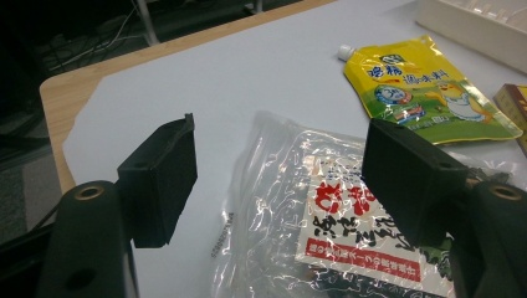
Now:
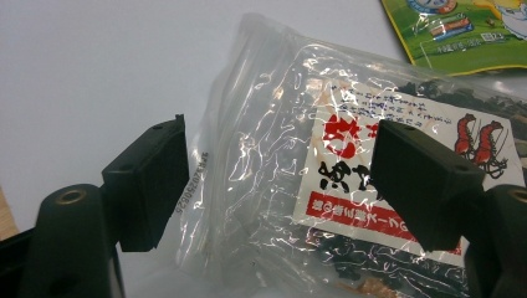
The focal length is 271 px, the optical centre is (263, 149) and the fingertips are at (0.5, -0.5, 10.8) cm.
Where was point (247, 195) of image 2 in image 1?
[262, 241]
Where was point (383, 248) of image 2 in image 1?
[362, 278]
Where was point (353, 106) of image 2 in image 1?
[336, 175]
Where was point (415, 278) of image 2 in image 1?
out of view
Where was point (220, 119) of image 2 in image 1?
[242, 188]
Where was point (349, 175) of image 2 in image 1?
[335, 225]
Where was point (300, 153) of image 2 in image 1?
[299, 210]
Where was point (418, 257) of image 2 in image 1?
[388, 283]
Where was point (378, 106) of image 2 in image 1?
[355, 174]
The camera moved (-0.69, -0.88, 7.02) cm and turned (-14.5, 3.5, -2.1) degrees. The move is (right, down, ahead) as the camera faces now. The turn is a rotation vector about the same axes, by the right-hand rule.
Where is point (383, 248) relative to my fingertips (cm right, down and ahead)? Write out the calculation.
Same point in image 1: (362, 278)
Lens distortion: small
With the camera's turn undone = (362, 278) rotated by (14.5, -3.5, 2.1) degrees = (333, 203)
Shift in x = 333 − 383 = -50 px
Pixels from centre = 333 − 263 = 70 px
Depth = (focal length × move right − pixels from centre × move ahead) / shift = (271 × (-0.69) − 70 × 7.02) / (-50) = (-186.99 − 491.4) / (-50) = -678.39 / (-50) = 13.6 cm
Right of the camera ≈ 6.1 cm
Down from the camera ≈ 5.1 cm
Offset = (right, down, depth) − fingertips = (6.1, 5.1, 13.6) − (0.5, -0.5, 10.8) = (5.6, 5.6, 2.8) cm
Would the fingertips close on that exact spot? no
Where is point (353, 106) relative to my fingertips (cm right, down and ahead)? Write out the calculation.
Same point in image 1: (336, 175)
Lens distortion: small
With the camera's turn undone = (336, 175) rotated by (14.5, -3.5, 2.1) degrees = (319, 108)
Shift in x = 319 − 353 = -34 px
Pixels from centre = 319 − 263 = 56 px
Depth = (focal length × move right − pixels from centre × move ahead) / shift = (271 × (-0.69) − 56 × 7.02) / (-34) = (-186.99 − 393.12) / (-34) = -580.11 / (-34) = 17.1 cm
Right of the camera = (x − centre x) × depth / focal length = (353 − 263) × 17.1 / 271 = 5.7 cm
Down from the camera = (y − centre y) × depth / focal length = (106 − 149) × 17.1 / 271 = -2.7 cm
Offset = (right, down, depth) − fingertips = (5.7, -2.7, 17.1) − (0.5, -0.5, 10.8) = (5.2, -2.2, 6.3) cm
Would the fingertips close on that exact spot? no
